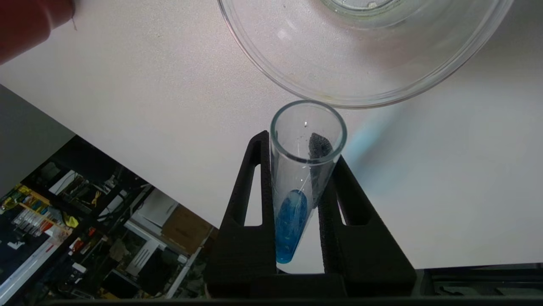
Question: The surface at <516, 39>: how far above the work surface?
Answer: 0.0 cm.

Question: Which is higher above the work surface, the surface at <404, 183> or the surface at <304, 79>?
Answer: The surface at <304, 79>.

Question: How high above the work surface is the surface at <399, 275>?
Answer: 10.0 cm.

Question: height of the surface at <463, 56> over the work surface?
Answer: 3.9 cm.

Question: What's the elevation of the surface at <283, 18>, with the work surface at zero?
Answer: 1.8 cm.

